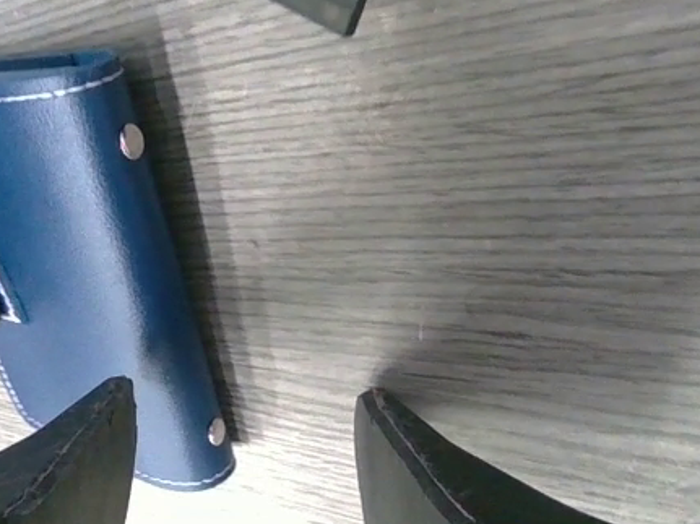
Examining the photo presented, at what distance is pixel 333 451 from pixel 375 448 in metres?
0.048

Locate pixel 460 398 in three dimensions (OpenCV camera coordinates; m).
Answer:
(0.021, 0.027, 0.140)

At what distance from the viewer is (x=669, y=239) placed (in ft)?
0.360

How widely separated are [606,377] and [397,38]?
0.066 metres

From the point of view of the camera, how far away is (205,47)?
131 mm

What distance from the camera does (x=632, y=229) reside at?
0.111 m

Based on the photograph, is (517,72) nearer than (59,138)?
Yes

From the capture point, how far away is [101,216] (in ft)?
0.451

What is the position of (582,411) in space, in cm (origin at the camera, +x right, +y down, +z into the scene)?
(4.1, 2.7, 12.9)

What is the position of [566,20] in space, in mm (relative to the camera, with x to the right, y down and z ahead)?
(29, -33, 103)

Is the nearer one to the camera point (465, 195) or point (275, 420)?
point (465, 195)

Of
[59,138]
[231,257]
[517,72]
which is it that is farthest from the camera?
[231,257]

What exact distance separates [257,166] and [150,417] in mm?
67

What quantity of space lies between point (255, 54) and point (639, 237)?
7.0cm

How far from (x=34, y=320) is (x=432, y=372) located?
3.83 inches

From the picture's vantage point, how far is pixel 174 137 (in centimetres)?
14.4

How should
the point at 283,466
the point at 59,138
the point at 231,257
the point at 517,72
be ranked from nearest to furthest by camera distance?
1. the point at 517,72
2. the point at 59,138
3. the point at 231,257
4. the point at 283,466

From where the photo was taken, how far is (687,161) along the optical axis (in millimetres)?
104

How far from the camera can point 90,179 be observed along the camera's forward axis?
5.26 inches

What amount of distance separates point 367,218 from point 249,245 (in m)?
0.029

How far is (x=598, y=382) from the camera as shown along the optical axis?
4.92 inches

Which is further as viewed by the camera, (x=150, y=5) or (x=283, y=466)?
(x=283, y=466)

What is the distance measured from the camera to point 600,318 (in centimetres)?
12.0
